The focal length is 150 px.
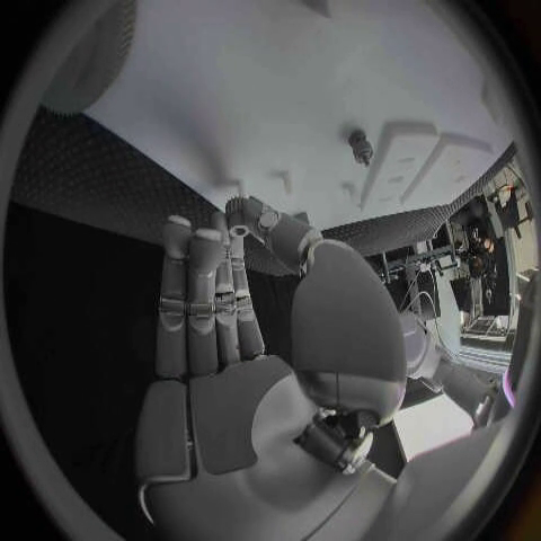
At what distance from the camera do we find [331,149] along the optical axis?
9.6 cm

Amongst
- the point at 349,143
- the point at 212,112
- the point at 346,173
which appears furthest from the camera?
the point at 346,173

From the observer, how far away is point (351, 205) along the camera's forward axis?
177mm

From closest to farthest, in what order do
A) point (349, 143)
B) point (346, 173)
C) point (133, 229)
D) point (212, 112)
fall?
point (212, 112), point (349, 143), point (346, 173), point (133, 229)

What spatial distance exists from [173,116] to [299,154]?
89 mm

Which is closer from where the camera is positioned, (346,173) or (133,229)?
(346,173)

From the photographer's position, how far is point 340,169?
116mm

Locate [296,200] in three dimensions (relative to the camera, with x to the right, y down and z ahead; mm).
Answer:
(33, -61, 157)

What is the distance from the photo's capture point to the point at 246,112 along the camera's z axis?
6.8cm

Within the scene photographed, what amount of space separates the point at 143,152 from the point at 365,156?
0.149 meters

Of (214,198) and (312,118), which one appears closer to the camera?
(312,118)

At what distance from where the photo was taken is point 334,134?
0.276 feet

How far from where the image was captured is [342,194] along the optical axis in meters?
0.153

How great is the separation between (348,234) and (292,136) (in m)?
0.261

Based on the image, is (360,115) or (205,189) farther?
(205,189)

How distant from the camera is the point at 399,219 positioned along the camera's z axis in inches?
8.91

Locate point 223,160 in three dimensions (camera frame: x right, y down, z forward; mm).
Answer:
(-31, -64, 98)

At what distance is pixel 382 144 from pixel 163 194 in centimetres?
19.1

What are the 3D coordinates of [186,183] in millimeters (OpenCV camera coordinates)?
(-66, -57, 108)

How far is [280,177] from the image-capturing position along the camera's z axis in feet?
0.403

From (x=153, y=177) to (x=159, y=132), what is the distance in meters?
0.043

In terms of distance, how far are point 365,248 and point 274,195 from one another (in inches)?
16.32

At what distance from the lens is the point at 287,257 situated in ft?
0.286
